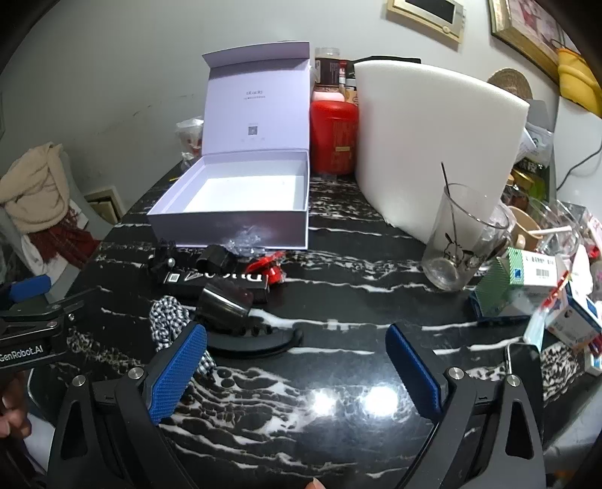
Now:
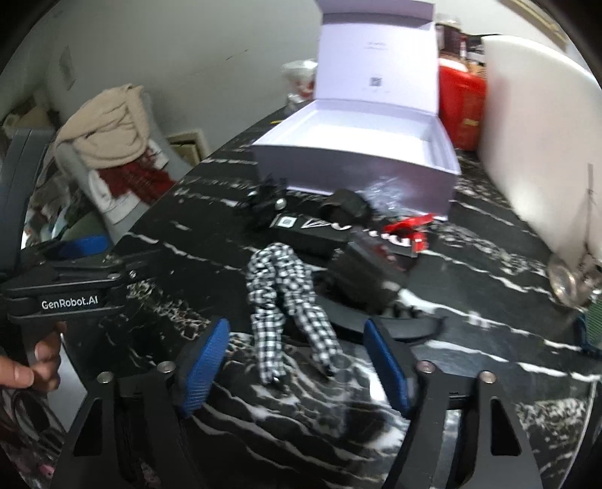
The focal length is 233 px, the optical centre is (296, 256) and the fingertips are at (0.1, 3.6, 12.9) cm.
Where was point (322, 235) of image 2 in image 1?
[198, 284]
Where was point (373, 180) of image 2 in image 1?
[239, 229]
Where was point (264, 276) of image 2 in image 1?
[159, 321]
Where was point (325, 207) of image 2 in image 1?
[199, 261]
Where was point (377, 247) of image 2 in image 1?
[231, 286]
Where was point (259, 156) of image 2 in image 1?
[153, 224]
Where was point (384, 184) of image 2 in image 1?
[248, 232]
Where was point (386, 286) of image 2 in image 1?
[237, 314]
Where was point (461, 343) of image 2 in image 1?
[322, 346]
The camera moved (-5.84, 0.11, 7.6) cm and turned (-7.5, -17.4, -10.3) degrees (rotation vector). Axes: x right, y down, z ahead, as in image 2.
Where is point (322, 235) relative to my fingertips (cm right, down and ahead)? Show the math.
Same point in image 1: (198, 284)
Lens distortion: too large to triangulate
Depth ≈ 20.4 cm
Right of the camera = (x − centre x) × depth ÷ focal length = (322 − 296) × 20.4 ÷ 233 = 2.3 cm
Down from the camera = (y − centre y) × depth ÷ focal length = (235 − 256) × 20.4 ÷ 233 = -1.8 cm
Offset = (right, down, depth) − fingertips = (2.3, -1.8, 20.4) − (0.1, 3.6, 12.9) = (2.2, -5.4, 7.5) cm
Between the fingers? no
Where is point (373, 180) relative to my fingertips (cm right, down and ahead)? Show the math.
Same point in image 1: (239, 229)
Lens distortion: too large to triangulate
Depth ≈ 23.1 cm
Right of the camera ≈ 8.3 cm
Down from the camera ≈ -8.2 cm
Offset = (right, down, depth) − fingertips = (8.3, -8.2, 23.1) − (0.1, 3.6, 12.9) = (8.2, -11.8, 10.2) cm
Between the fingers? no
